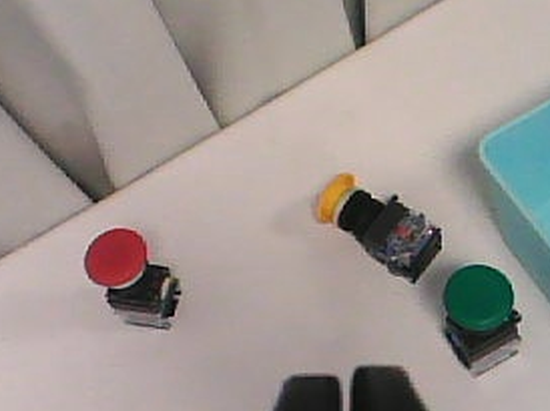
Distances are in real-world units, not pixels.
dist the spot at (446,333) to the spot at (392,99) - 19 centimetres
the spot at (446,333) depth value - 58 centimetres
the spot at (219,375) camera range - 62 centimetres
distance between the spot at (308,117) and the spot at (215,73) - 7 centimetres
